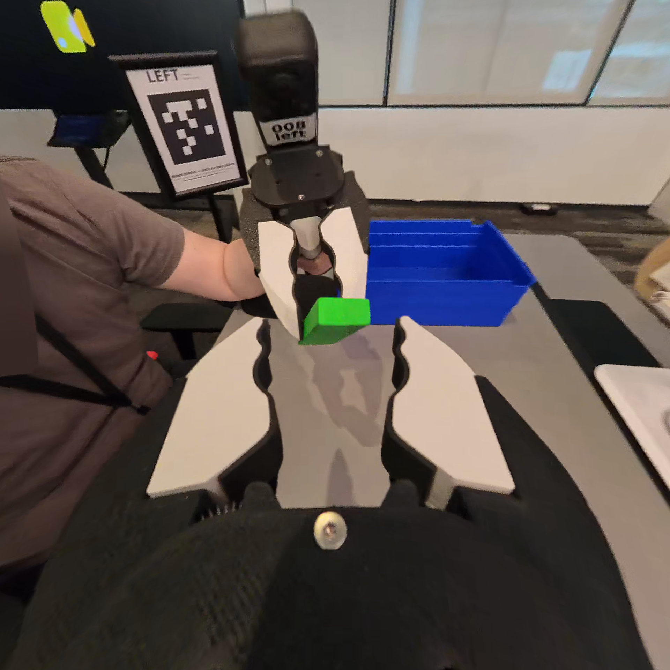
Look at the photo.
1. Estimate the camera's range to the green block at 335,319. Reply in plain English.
It's roughly 15.1 cm from the lens.
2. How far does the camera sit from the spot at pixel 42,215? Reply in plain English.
The camera is 31.2 cm from the spot at pixel 42,215.
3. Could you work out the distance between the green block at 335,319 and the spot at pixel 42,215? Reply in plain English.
It comes to 38.4 cm.
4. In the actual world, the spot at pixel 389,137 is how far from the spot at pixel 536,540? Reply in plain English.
About 298.4 cm apart.
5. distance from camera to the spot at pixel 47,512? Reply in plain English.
I'd say 34.6 cm.
